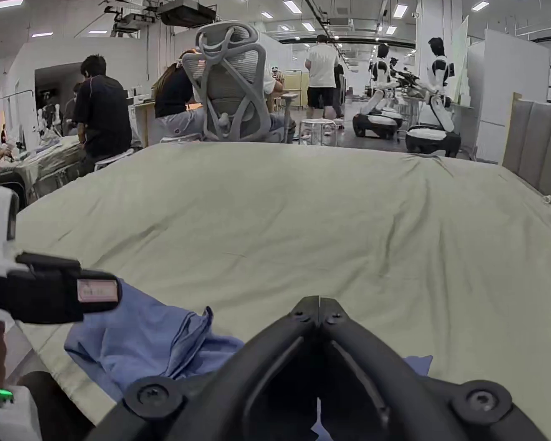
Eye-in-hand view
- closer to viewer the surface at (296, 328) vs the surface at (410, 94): the surface at (296, 328)
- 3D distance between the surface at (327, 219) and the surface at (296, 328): 0.43 m
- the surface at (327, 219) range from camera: 0.50 m
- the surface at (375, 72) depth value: 2.86 m
